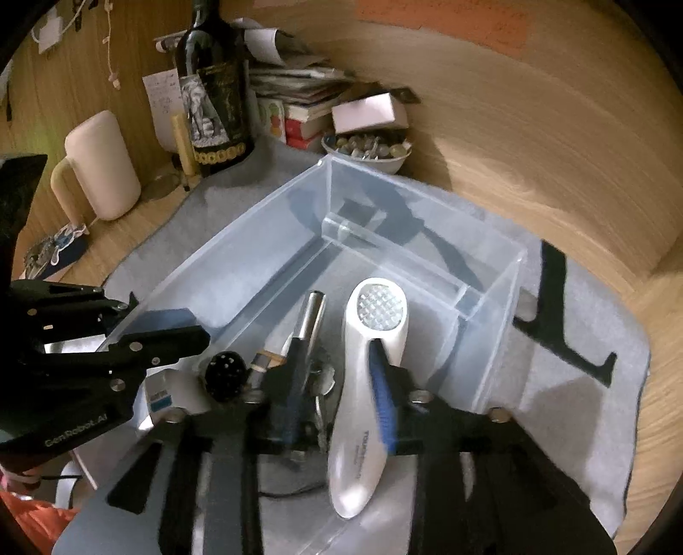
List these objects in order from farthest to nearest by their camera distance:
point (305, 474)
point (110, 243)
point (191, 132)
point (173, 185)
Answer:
point (173, 185) > point (110, 243) > point (191, 132) > point (305, 474)

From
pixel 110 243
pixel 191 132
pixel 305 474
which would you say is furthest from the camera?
pixel 110 243

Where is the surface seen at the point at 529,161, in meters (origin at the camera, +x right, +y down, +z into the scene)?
(0.237, -0.149, 0.231)

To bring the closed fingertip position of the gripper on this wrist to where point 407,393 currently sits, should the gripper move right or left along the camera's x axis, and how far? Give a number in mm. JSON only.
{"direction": "right", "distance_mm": 25}

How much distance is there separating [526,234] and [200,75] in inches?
15.59

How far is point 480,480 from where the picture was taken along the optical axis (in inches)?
1.90

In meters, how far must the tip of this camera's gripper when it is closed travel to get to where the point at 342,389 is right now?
0.028

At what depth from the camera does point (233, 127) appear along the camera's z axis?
231 millimetres

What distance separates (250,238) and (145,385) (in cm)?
11.4

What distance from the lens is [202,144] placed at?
0.761 ft

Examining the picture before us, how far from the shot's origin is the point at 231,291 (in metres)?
0.173

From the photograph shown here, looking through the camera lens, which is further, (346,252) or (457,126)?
(457,126)

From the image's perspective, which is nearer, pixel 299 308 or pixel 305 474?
pixel 305 474

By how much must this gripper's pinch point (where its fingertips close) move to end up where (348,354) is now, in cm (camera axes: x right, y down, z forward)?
(0.7, 0.5, 2.0)

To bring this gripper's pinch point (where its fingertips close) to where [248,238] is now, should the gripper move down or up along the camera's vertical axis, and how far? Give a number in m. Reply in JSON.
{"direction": "up", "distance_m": 0.065}

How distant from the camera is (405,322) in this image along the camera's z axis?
0.497 feet

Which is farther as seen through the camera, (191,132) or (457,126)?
(457,126)

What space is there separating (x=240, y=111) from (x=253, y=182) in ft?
0.287

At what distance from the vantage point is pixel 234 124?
229 millimetres

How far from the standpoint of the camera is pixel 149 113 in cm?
26.8

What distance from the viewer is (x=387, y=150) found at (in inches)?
10.36

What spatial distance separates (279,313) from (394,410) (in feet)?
0.438

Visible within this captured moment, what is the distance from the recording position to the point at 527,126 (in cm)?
20.3

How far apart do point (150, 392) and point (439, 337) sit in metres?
0.200

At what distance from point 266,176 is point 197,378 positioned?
0.239m

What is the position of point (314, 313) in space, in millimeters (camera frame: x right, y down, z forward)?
(-12, 17, 153)

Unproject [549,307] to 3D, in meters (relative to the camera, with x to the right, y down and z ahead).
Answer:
(0.219, 0.024, 0.202)
